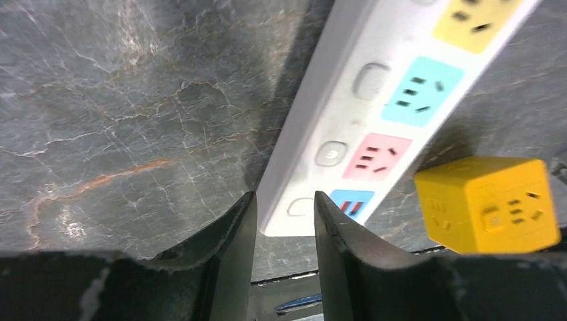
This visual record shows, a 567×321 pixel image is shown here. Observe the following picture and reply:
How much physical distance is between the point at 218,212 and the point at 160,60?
0.367ft

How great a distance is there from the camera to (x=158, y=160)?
0.527 ft

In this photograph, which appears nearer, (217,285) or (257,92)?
(217,285)

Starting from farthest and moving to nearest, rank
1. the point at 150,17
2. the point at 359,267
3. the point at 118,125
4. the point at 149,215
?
1. the point at 149,215
2. the point at 118,125
3. the point at 150,17
4. the point at 359,267

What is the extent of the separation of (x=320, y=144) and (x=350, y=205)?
0.062m

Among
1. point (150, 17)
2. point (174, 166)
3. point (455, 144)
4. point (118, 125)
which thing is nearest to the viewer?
point (150, 17)

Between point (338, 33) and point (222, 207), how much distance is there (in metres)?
0.136

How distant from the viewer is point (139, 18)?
11.3 centimetres

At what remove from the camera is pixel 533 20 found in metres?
0.166

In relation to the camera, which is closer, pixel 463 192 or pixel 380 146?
pixel 380 146

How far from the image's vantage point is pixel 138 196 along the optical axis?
0.572 feet

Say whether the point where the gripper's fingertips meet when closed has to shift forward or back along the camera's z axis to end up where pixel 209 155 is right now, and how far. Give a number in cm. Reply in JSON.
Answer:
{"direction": "forward", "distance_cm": 1.9}

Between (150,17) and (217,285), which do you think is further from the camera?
(150,17)

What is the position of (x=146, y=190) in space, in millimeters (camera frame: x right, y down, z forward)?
(-85, 17, 172)

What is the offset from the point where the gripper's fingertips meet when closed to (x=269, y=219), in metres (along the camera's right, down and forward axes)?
(-0.010, 0.017, 0.026)

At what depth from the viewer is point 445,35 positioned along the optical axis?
4.75 inches

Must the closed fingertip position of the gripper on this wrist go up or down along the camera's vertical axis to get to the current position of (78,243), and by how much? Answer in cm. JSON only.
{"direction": "down", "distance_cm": 3.5}

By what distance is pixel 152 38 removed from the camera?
4.69 inches

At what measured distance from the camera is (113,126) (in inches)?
5.52

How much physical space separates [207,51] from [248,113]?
39 millimetres

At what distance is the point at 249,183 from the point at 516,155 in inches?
9.68

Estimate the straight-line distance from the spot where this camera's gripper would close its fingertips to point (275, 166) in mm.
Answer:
24

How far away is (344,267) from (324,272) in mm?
38

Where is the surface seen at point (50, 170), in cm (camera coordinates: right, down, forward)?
(-12.2, 0.5, 14.7)

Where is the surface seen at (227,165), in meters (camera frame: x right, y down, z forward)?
(-0.037, 0.003, 0.177)

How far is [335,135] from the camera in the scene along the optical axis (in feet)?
0.465

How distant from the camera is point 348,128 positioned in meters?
0.141
